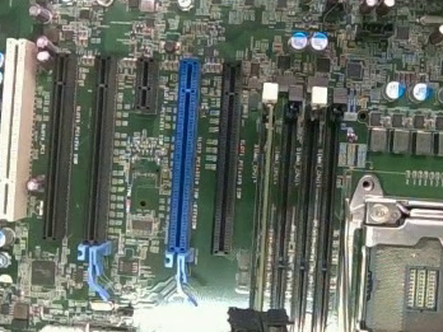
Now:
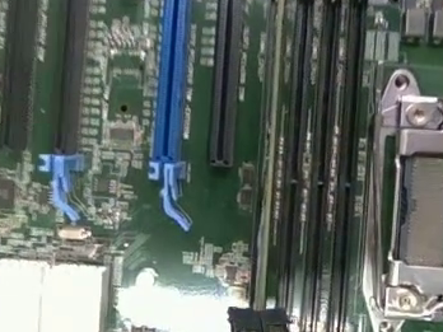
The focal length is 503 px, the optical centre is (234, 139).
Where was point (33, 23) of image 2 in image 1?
[70, 135]
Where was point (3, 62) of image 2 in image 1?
[45, 167]
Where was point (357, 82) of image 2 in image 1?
[331, 185]
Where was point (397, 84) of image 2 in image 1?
[365, 186]
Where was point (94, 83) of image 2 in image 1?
[119, 183]
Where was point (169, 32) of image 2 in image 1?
[181, 145]
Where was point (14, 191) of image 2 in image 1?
[55, 270]
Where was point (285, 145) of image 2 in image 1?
[274, 235]
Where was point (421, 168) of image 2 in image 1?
[383, 255]
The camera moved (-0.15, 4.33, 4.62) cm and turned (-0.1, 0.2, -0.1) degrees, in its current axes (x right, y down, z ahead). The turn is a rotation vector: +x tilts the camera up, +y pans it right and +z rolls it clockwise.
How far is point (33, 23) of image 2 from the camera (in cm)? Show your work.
Same point in image 1: (70, 135)
Lens distortion: small
Corrected for the turn = (70, 135) rotated by (0.1, -0.2, 0.1) degrees = (68, 134)
Disparity in y = 134 - 23 = 111 px
Pixels from centre = 134 - 139 = -5 px
Depth = (focal length * move down - pixels from centre * move ahead) / disparity = (503 * 4.33 - (-5) * 4.62) / 111 = (2177.99 - (-23.1)) / 111 = 2201.09 / 111 = 19.8 cm
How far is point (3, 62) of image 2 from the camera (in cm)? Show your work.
Same point in image 1: (45, 167)
Lens distortion: small
Corrected for the turn = (45, 167) rotated by (0.1, -0.2, 0.1) degrees = (43, 166)
Disparity in y = 166 - 62 = 104 px
Pixels from centre = 166 - 139 = 27 px
Depth = (focal length * move down - pixels from centre * move ahead) / disparity = (503 * 4.33 - 27 * 4.62) / 104 = (2177.99 - 124.74) / 104 = 2053.25 / 104 = 19.7 cm
